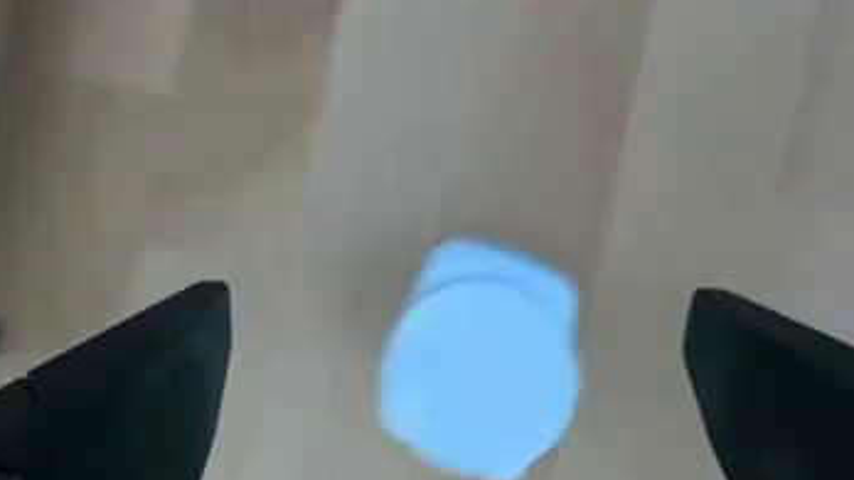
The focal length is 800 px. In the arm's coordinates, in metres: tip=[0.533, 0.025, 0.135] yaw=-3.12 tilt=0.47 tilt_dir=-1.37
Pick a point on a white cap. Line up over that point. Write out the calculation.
White cap: at (483, 363)
Going straight down, the gripper lands at: (463, 315)
Gap right in the image ≈ 0.004 m
Gap up in the image ≈ -0.010 m
Image right, in the arm's axes = (cos(yaw), sin(yaw)) = (cos(-3.12), sin(-3.12)) = (-1.000, -0.022)
Image up, in the arm's axes = (-sin(yaw), cos(yaw)) = (0.022, -1.000)
Move = gap right · image right + gap up · image up = 0.004 · (-1.000, -0.022) + (-0.010) · (0.022, -1.000) = (-0.004, 0.010) m
Goal = tip + move = (0.533, 0.025) + (-0.004, 0.010) = (0.529, 0.035) m
Distance to move = √((-0.004)² + 0.010²) = 0.011 m
Lined up already (within 0.02 m)? 0.011 < 0.02, so yes
